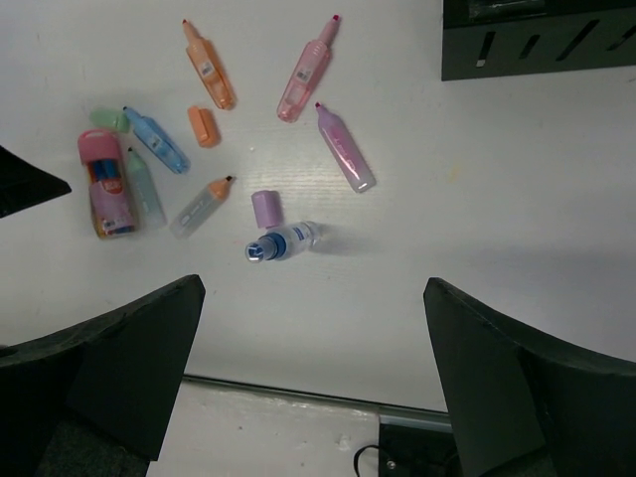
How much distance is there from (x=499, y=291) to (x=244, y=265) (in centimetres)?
27.8

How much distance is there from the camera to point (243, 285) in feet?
1.513

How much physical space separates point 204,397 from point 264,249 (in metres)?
0.281

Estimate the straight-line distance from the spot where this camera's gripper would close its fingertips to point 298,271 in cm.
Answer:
29.3

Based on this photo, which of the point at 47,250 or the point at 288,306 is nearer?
the point at 288,306

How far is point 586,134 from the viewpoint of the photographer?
1.152ft

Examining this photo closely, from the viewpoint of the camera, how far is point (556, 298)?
0.372 m

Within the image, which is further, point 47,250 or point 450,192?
point 47,250

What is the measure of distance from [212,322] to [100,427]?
409 millimetres

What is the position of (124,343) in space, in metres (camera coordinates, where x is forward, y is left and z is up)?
(0.095, 0.049, -0.026)

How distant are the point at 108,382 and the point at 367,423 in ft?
1.304

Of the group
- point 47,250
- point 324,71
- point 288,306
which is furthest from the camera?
point 47,250

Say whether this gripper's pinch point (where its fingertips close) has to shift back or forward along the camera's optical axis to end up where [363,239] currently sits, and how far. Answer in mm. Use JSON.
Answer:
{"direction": "forward", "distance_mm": 268}

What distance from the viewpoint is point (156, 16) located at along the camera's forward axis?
45.5 cm

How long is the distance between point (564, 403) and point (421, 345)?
0.367 m

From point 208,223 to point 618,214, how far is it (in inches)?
16.64

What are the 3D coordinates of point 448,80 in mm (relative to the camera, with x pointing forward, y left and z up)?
(378, -119, 151)

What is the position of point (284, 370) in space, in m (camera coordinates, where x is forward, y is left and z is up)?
(0.459, 0.050, -0.159)

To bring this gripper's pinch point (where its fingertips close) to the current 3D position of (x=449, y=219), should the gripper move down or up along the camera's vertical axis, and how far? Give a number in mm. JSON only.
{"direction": "up", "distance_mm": 36}

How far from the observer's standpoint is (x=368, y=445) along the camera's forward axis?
0.434m

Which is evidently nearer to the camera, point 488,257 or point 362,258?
point 488,257

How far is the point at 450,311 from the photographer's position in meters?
0.118

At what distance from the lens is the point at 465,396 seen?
4.17 inches

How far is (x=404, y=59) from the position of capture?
1.267 ft

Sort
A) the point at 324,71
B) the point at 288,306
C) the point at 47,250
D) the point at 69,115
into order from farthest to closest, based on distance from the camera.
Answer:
the point at 47,250
the point at 69,115
the point at 288,306
the point at 324,71

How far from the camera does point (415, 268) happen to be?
405 millimetres

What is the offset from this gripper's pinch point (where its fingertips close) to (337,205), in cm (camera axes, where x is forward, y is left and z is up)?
(27.1, -1.7, 5.2)
